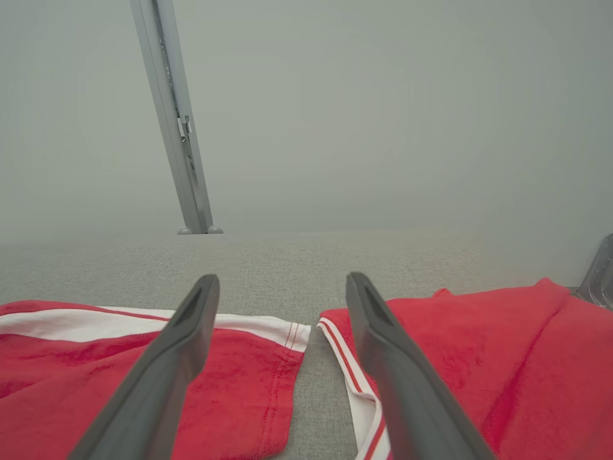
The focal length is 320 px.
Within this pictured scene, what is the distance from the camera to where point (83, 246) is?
450mm

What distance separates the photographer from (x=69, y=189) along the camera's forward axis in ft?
2.400

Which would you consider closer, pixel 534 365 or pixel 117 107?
pixel 534 365

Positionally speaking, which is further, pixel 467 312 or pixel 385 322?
pixel 467 312

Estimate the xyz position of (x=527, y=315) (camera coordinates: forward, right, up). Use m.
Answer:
(0.243, 0.165, -0.064)

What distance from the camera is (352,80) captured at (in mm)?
643

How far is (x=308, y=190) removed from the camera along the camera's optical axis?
0.746 m

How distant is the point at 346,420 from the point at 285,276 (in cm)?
18.0

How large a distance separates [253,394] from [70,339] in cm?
16.5

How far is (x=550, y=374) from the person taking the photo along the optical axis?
204mm

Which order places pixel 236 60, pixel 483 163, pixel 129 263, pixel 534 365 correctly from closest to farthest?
pixel 534 365 < pixel 129 263 < pixel 236 60 < pixel 483 163

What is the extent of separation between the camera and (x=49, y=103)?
0.643 metres

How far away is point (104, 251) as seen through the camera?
1.425 ft

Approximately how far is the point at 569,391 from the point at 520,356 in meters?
0.031

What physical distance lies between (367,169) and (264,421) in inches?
23.84

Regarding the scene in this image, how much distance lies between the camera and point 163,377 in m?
0.065

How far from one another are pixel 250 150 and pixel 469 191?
492mm

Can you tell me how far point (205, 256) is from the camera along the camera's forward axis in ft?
1.356

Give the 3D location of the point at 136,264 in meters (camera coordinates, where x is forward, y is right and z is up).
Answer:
(0.394, -0.223, -0.044)

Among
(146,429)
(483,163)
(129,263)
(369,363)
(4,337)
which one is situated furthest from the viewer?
(483,163)

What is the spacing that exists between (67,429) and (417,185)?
0.722 metres

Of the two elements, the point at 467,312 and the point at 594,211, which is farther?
the point at 594,211

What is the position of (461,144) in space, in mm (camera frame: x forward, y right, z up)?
(693, 317, 175)
